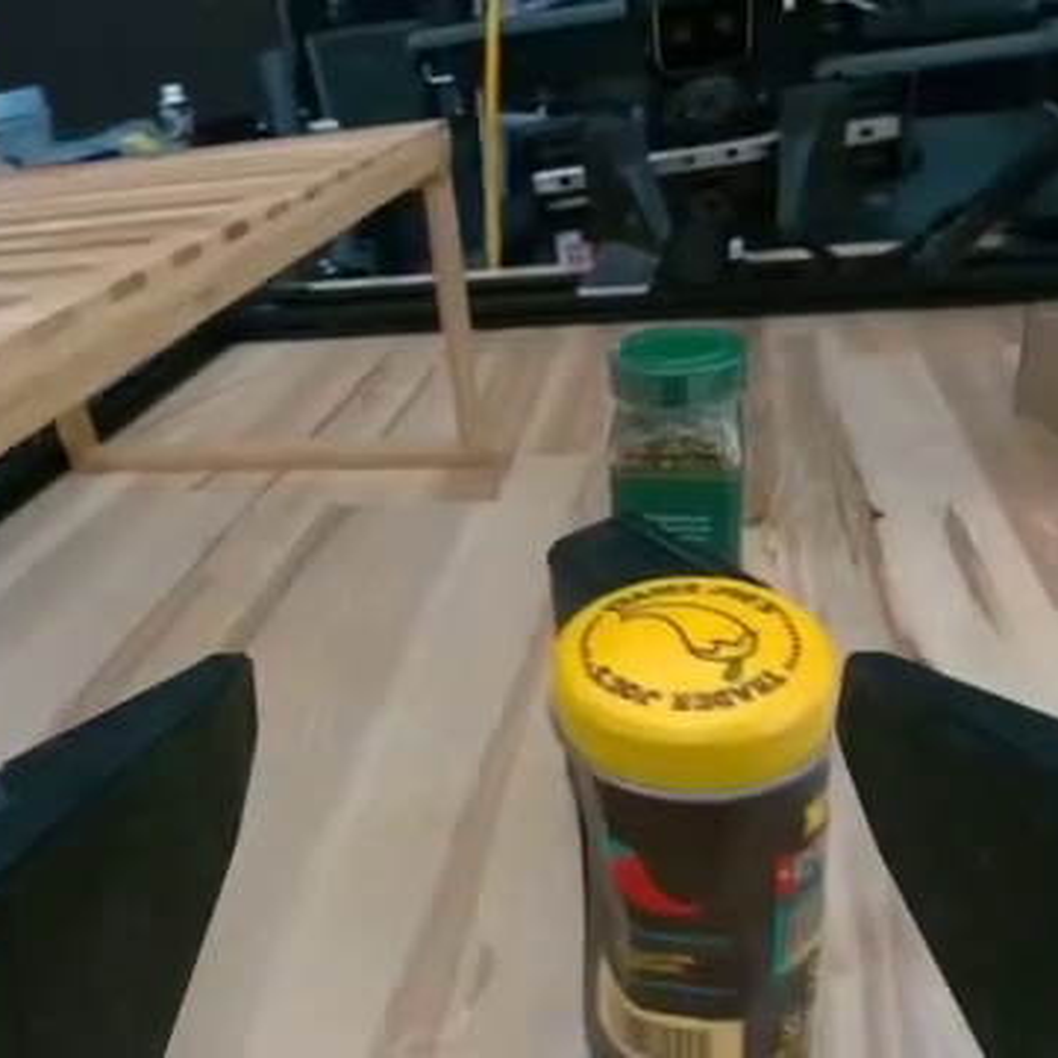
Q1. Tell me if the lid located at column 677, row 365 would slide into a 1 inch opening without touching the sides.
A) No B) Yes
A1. A

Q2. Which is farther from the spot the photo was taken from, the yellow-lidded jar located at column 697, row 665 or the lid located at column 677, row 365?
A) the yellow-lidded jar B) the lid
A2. B

